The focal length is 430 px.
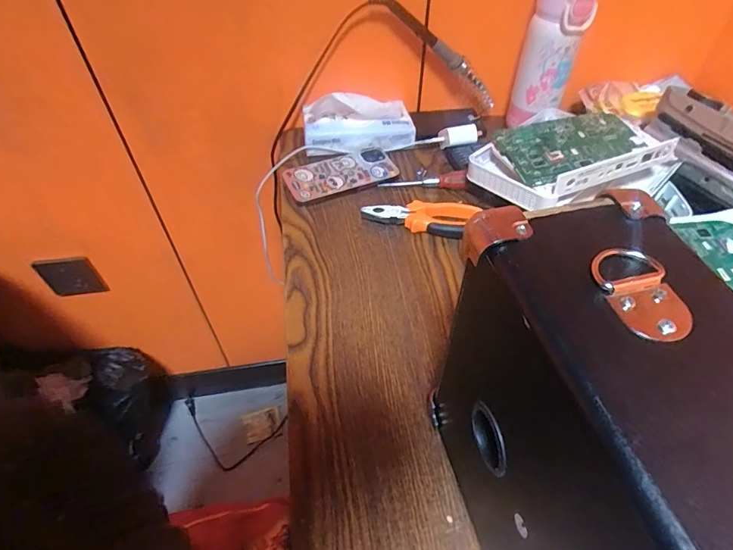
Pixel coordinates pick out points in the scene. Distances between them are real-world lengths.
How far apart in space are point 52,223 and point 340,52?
1.857ft

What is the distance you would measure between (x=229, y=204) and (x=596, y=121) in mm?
652

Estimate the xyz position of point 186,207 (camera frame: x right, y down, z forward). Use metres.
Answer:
(-0.342, -0.129, 0.854)

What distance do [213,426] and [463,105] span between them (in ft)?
3.057

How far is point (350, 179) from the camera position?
22.05 inches

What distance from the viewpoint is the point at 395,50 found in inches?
24.79

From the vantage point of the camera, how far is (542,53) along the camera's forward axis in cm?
53.9

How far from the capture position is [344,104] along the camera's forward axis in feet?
1.859

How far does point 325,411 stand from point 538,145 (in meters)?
0.376

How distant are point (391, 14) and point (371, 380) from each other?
0.458 metres

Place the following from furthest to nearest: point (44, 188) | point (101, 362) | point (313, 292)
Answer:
1. point (101, 362)
2. point (44, 188)
3. point (313, 292)

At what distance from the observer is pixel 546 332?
258mm

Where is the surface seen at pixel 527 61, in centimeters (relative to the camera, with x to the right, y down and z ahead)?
(21.7, -28.7, 56.6)

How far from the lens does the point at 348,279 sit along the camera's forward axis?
462 millimetres

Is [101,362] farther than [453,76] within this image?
Yes

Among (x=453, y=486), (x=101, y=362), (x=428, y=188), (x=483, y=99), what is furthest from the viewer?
(x=101, y=362)

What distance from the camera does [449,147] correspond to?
59.8 cm

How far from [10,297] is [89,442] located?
300 millimetres

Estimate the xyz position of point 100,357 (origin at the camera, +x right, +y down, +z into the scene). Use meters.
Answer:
(-0.537, 0.168, 0.916)

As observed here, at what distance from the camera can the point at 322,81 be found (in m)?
0.618

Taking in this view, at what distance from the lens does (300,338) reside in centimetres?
41.5

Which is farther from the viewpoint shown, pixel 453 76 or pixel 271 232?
pixel 271 232

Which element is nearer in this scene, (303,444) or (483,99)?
(303,444)
